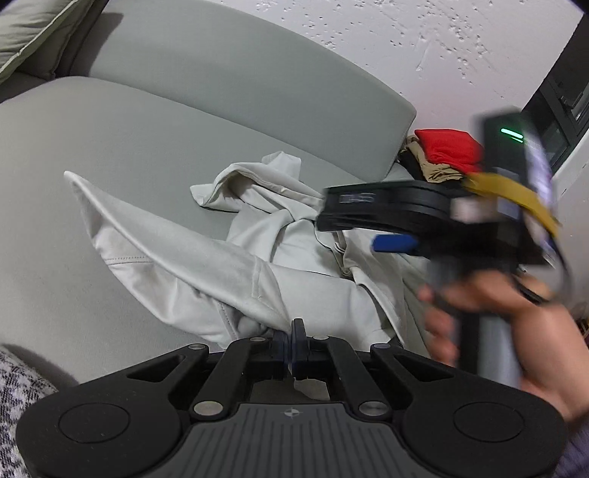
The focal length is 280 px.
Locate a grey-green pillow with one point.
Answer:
[29, 33]

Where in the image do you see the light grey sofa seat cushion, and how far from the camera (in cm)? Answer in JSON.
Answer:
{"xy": [82, 151], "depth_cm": 26.2}

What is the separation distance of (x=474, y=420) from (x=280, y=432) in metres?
0.045

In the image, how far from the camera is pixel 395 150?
0.634m

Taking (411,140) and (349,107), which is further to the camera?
(411,140)

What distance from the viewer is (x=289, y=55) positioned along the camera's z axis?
0.527m

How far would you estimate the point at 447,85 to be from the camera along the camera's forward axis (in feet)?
2.078

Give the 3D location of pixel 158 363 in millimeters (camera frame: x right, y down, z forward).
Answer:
(-43, 39, 75)

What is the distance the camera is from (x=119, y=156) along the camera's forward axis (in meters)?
0.287

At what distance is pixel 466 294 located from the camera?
0.148 meters

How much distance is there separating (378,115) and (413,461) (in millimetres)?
677

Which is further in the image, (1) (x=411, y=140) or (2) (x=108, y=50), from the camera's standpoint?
(1) (x=411, y=140)

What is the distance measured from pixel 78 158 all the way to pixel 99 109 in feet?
0.537

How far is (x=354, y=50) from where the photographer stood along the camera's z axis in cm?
60.4

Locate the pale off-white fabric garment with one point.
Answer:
[223, 264]

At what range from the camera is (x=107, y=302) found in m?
0.167

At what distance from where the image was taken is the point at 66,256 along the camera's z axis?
168 mm

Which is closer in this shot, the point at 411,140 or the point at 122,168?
the point at 122,168

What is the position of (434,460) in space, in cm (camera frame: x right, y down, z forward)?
(2.7, 4.2, 3.7)

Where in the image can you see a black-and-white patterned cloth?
(6, 405)

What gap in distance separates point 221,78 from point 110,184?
394mm
